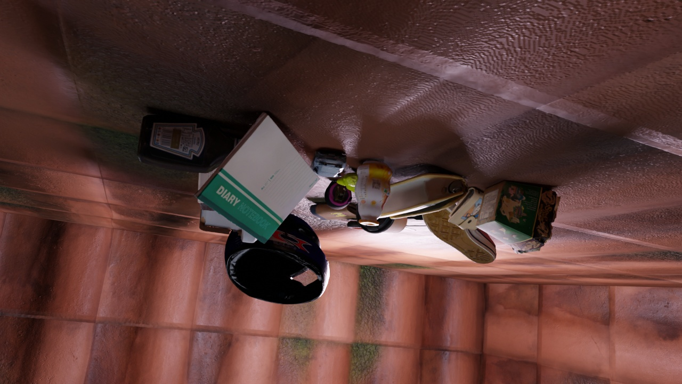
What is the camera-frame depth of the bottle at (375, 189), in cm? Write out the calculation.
Opposite edges: (375, 160), (367, 225)
True size across the view ≈ 11.4 cm
Size in pixels = √((375 - 367)² + (225 - 160)²) = 65 px
Focal length ≈ 490 px
Distance = focal length · true size / size in pixels = 490 · 11.4 / 65 = 85.9 cm
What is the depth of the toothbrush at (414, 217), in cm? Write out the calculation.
Opposite edges: (355, 217), (422, 217)
True size across the view ≈ 17.9 cm
Size in pixels = 422 - 355 = 67 px
Distance = focal length · true size / size in pixels = 490 · 17.9 / 67 = 130.9 cm
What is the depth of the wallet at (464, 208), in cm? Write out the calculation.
Opposite edges: (472, 186), (462, 229)
True size across the view ≈ 8.8 cm
Size in pixels = √((472 - 462)² + (229 - 186)²) = 44 px
Distance = focal length · true size / size in pixels = 490 · 8.8 / 44 = 98.0 cm
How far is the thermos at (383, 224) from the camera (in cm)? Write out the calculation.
Opposite edges: (360, 226), (406, 224)
True size across the view ≈ 10.5 cm
Size in pixels = √((406 - 360)² + (226 - 224)²) = 46 px
Distance = focal length · true size / size in pixels = 490 · 10.5 / 46 = 111.8 cm
